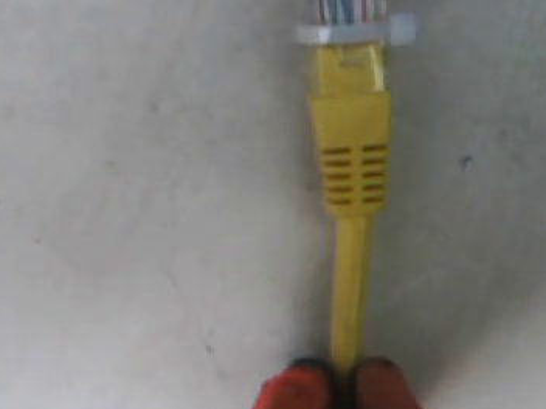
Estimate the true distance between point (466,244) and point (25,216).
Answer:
approximately 7.0 centimeters
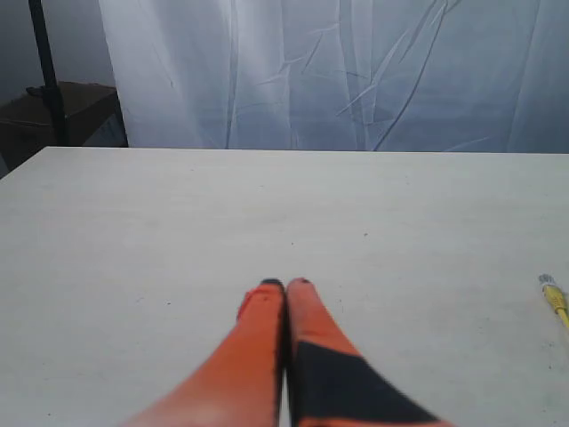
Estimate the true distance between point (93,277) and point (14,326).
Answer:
approximately 7.7 centimeters
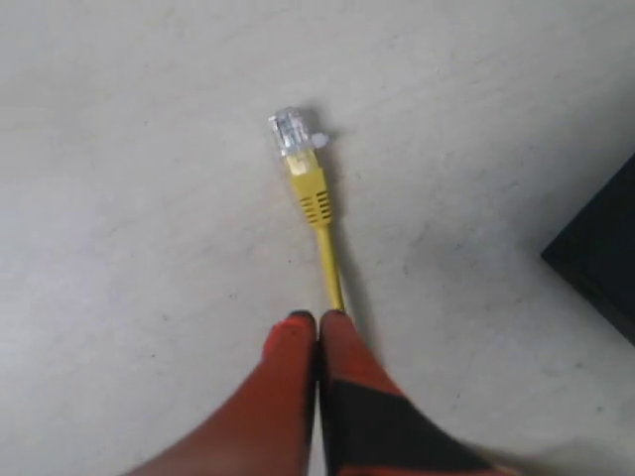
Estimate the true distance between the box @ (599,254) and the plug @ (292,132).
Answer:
approximately 11.0 centimeters
